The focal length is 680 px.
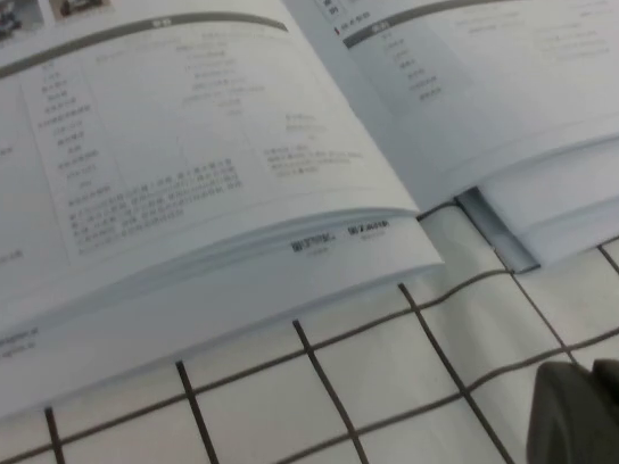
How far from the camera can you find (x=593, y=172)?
0.327 metres

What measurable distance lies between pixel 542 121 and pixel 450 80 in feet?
0.164

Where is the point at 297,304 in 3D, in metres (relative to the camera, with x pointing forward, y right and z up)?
(0.254, -0.004, -0.027)

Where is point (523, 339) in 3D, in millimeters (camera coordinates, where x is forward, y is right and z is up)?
(266, 83, -42)

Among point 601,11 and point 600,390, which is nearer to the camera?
point 600,390

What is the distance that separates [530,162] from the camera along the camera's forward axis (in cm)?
32.8

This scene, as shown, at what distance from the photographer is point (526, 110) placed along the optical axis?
0.342 meters

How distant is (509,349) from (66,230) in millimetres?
171

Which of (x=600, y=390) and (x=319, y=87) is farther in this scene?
(x=319, y=87)

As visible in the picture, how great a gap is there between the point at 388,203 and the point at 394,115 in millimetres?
65

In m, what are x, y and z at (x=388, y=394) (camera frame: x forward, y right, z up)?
(0.247, 0.028, -0.058)

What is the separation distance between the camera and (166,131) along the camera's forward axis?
27.4cm

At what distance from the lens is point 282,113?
0.289 meters

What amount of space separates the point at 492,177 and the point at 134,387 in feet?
0.598

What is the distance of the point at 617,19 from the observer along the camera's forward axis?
1.301 ft

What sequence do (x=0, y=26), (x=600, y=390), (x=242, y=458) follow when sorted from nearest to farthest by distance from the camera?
(x=600, y=390) < (x=242, y=458) < (x=0, y=26)

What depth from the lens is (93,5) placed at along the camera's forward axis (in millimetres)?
317

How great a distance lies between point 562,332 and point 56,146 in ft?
0.698

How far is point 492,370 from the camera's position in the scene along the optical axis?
0.255 m

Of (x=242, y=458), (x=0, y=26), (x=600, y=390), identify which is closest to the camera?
(x=600, y=390)

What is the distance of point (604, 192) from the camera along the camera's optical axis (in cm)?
32.0

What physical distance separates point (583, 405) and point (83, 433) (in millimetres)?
179
